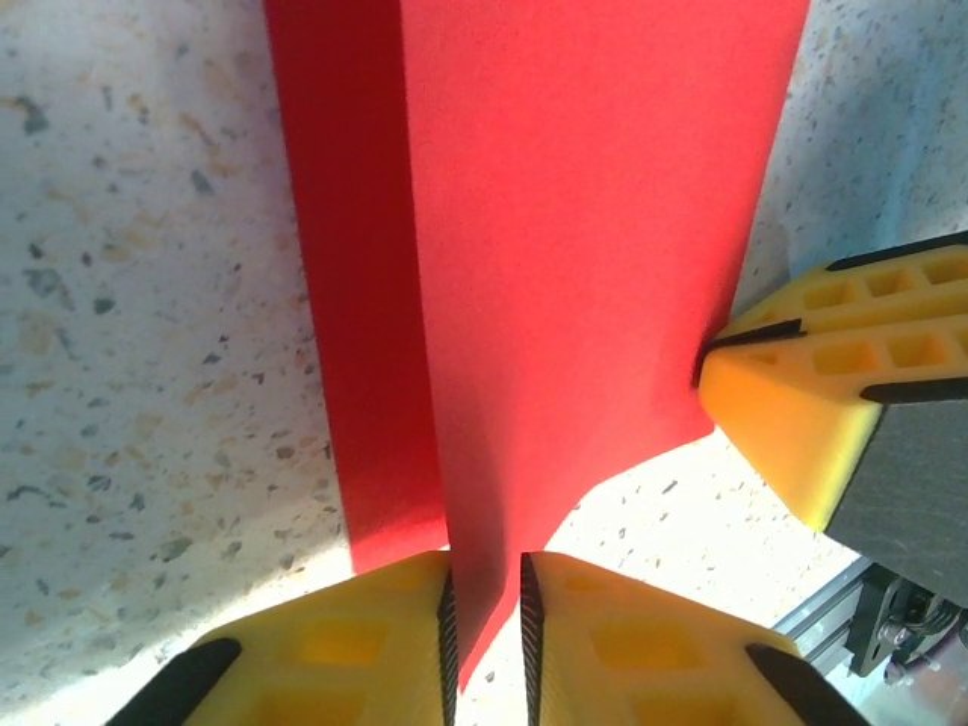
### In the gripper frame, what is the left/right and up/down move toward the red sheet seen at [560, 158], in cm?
right 1.0cm and up 5.9cm

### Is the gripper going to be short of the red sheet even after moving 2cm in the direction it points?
yes

